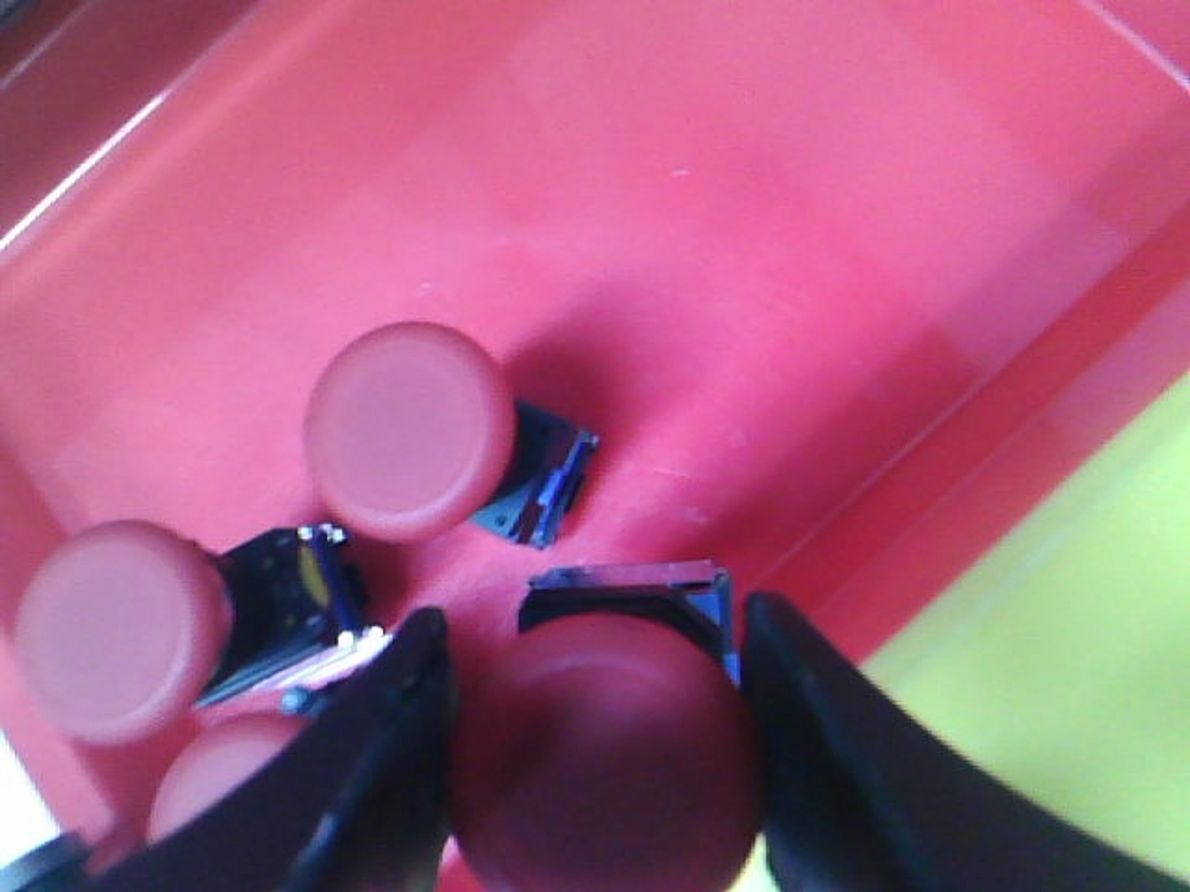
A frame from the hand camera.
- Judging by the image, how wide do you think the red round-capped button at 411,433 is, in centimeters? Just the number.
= 4
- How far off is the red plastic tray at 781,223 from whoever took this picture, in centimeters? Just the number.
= 23
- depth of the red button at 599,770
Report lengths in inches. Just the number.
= 4
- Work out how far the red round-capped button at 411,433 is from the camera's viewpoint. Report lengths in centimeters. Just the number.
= 16
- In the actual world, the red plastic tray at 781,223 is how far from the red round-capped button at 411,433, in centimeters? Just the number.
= 12
